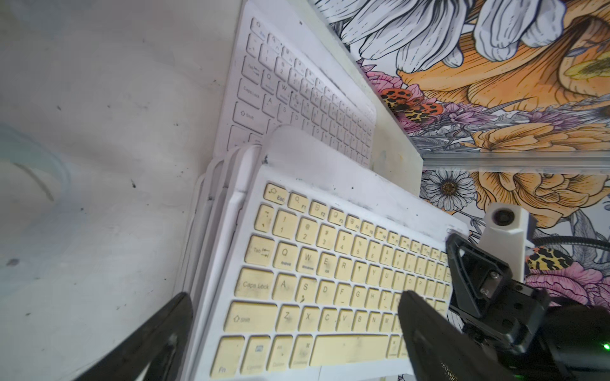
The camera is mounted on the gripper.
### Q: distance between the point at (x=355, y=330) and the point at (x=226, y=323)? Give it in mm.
~102 millimetres

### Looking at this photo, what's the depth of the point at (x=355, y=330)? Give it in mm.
~161 millimetres

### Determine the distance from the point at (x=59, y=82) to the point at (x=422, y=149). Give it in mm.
~717 millimetres

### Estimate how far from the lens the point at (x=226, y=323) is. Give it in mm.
~108 millimetres

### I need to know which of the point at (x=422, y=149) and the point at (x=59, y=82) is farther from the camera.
the point at (x=422, y=149)

